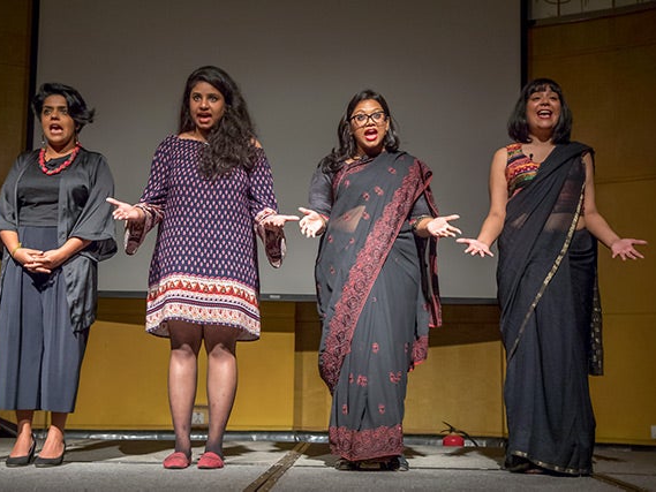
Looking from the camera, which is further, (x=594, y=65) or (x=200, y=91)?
(x=594, y=65)

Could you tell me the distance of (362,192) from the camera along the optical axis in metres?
2.91

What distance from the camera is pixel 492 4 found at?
4617 millimetres

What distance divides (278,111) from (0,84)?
1.57 meters

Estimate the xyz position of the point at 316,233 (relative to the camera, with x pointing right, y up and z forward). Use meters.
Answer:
(-0.04, 0.04, 2.79)

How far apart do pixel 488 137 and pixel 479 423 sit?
1568 mm

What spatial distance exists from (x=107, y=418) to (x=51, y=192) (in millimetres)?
2025

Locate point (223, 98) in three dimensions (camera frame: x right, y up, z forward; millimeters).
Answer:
(-373, 525, 2954)

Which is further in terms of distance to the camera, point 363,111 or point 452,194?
point 452,194

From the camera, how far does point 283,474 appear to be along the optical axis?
2.66m

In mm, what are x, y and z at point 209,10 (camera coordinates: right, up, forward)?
(-664, 1314, 4636)

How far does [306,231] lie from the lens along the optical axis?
2761mm

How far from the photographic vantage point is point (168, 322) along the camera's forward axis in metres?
2.81

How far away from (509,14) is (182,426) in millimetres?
3001

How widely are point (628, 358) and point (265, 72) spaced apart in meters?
2.48

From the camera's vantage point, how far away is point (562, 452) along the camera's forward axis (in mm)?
2741

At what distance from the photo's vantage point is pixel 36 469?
265 centimetres

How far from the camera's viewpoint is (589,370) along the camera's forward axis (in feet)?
9.75

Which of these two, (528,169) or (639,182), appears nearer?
(528,169)

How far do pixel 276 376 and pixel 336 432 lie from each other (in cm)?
190

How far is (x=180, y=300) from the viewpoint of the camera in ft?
8.96
